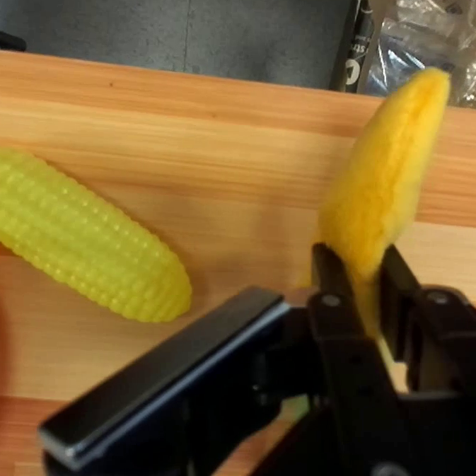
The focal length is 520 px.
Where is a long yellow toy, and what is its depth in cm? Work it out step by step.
Pixel: (387, 172)
Endpoints: (333, 181), (417, 206)
Span in pixels = sqrt((417 - 333)**2 + (206 - 181)**2) = 88 px
Physical span ~ 2.9 cm
Distance from the camera = focal length * physical span / span in pixels = 520 * 2.9 / 88 = 17.1 cm
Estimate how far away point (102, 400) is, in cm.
9.2
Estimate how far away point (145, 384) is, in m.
0.10
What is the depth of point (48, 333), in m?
0.21
